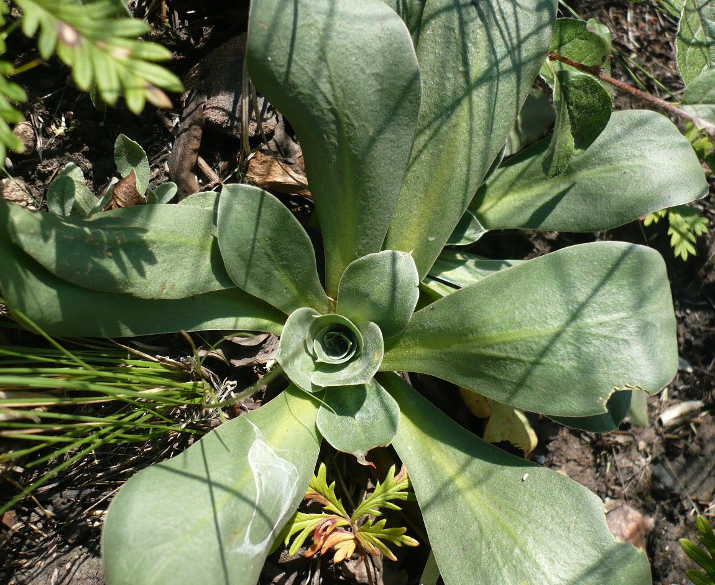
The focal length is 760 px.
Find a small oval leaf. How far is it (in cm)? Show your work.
Pixel: (267, 251)
Edges: (224, 186), (322, 312)
Size in the image = sqrt((322 - 224)^2 + (312 - 186)^2) = 160 px
Actual size: about 3.5 cm
Depth = focal length * actual size / size in the image = 760 * 3.5 / 160 = 16.6 cm
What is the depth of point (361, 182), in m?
0.167
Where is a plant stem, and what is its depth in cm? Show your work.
Pixel: (249, 389)
Edges: (204, 407), (282, 370)
Size in the image = sqrt((282 - 204)^2 + (407 - 370)^2) = 86 px
Actual size: about 1.7 cm
Depth = focal length * actual size / size in the image = 760 * 1.7 / 86 = 15.0 cm
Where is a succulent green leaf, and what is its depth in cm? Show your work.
Pixel: (552, 330)
Edges: (385, 356), (672, 313)
Size in the image = sqrt((672 - 385)^2 + (356 - 313)^2) = 290 px
Actual size: about 6.2 cm
Depth = focal length * actual size / size in the image = 760 * 6.2 / 290 = 16.2 cm
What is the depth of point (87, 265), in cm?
15.2
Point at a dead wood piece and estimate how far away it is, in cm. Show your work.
Pixel: (187, 148)
Edges: (179, 200), (197, 94)
Size in the image = sqrt((197 - 179)^2 + (200 - 94)^2) = 108 px
Actual size: about 2.7 cm
Depth = focal length * actual size / size in the image = 760 * 2.7 / 108 = 19.0 cm
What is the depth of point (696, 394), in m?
0.238
